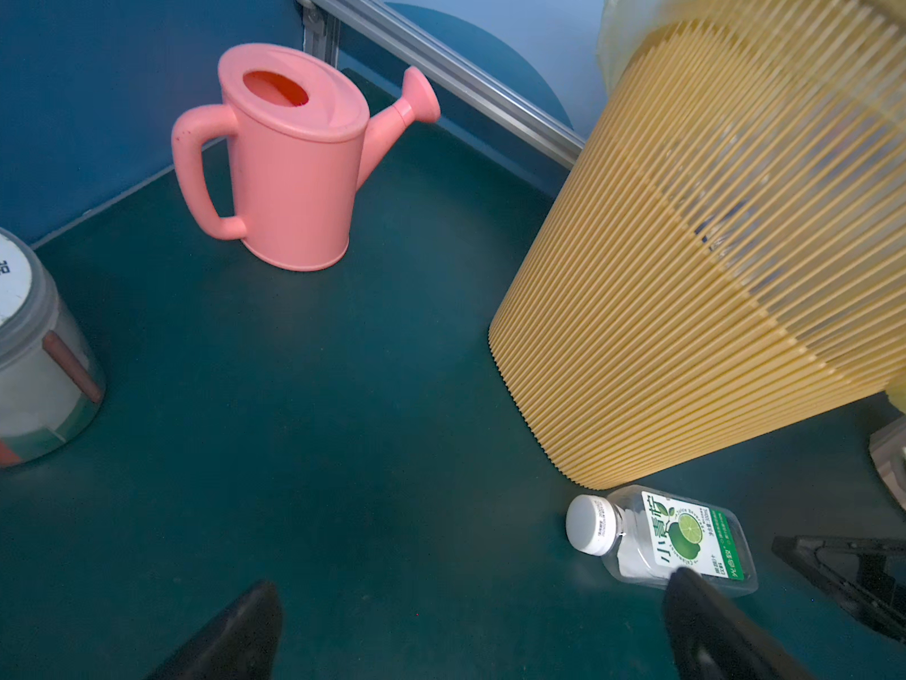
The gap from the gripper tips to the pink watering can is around 0.27 meters.
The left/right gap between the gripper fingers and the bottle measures 0.14 meters right.
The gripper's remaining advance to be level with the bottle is 0.14 meters.
